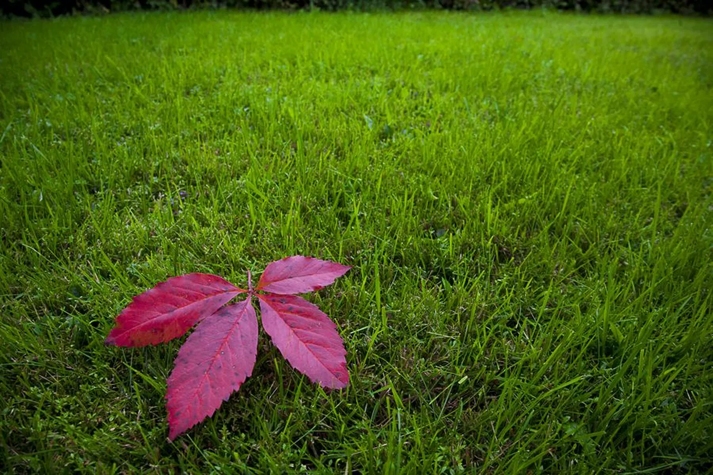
Depth of the pink leaflet at (211, 366) from the viewer? A rough figure will do. Tell me briefly.
Close to 0.27 m.
